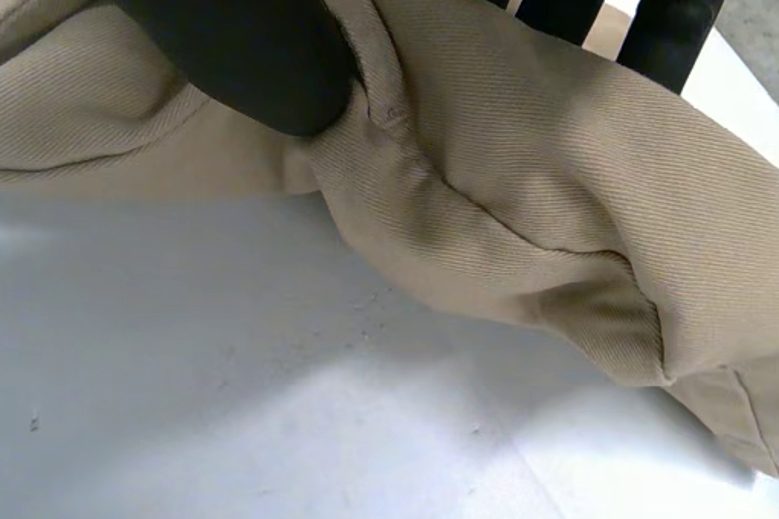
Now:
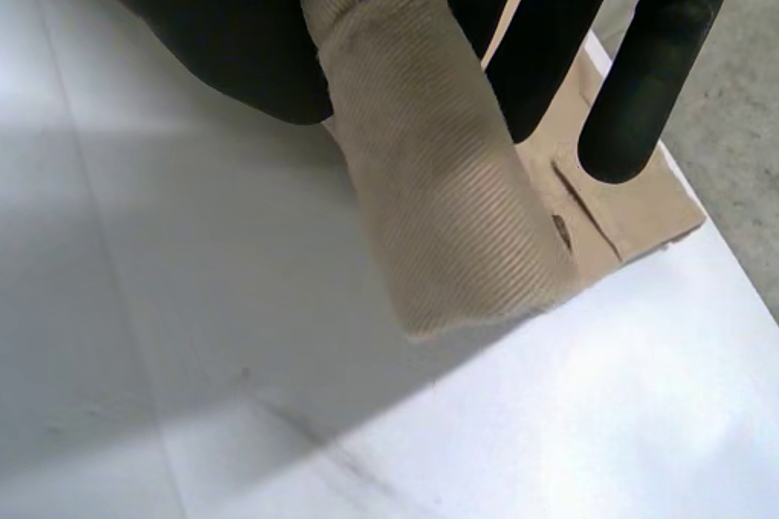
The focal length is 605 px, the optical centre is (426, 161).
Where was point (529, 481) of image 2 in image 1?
hidden
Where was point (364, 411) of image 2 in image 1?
hidden
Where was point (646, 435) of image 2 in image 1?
hidden
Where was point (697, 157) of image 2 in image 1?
out of view
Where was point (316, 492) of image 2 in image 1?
hidden
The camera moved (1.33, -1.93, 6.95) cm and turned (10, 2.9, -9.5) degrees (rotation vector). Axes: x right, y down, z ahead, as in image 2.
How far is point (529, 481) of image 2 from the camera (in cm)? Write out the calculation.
Same point in image 1: hidden, so can't triangulate
Estimated depth ≈ 18.5 cm
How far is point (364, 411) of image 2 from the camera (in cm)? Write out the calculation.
Same point in image 1: hidden, so can't triangulate
Estimated depth ≈ 15.6 cm
